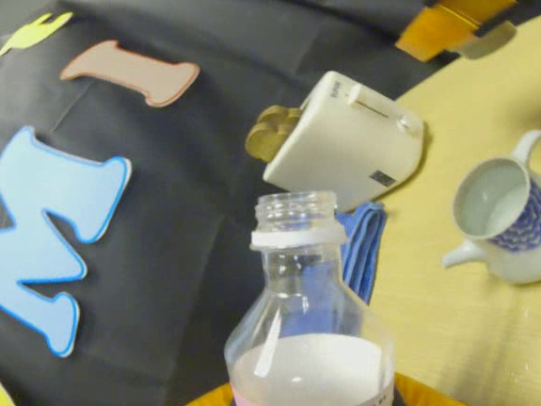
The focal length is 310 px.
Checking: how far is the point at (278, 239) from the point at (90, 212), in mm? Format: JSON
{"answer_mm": 444}
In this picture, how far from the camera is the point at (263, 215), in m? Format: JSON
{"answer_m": 0.097}
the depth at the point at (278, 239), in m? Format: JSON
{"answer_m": 0.091}
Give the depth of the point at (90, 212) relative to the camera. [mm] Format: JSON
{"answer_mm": 425}
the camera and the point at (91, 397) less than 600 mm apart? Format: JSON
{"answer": true}
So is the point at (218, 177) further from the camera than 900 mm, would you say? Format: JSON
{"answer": false}
